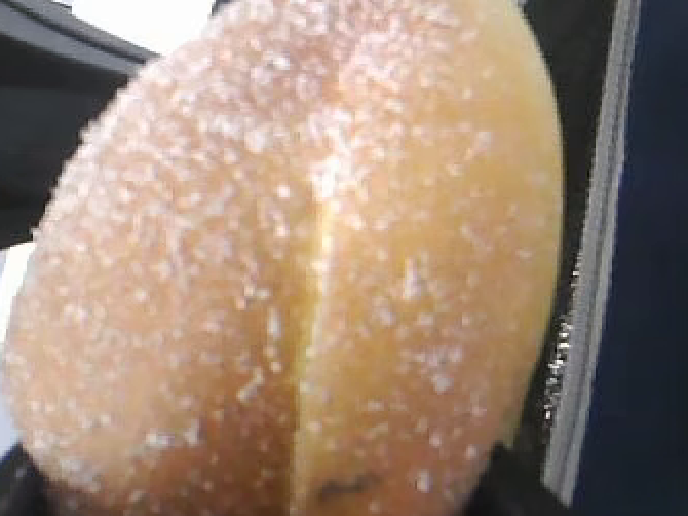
Q: Can you tell how far the point at 380,247 is from the camera?
[1] 0.02 m
[2] 0.09 m
[3] 0.05 m
[4] 0.01 m
A: 2
Q: How far are the point at 74,455 and the point at 257,103 from each other (m)? Round it.
A: 0.04 m.
Q: Distance of the point at 524,270 relative to the point at 142,440?
[1] 0.35 m
[2] 0.04 m
[3] 0.17 m
[4] 0.08 m
A: 2
Q: Along the viewing direction, how far away is the point at 142,440?
[1] 0.21 m
[2] 0.09 m
A: 2
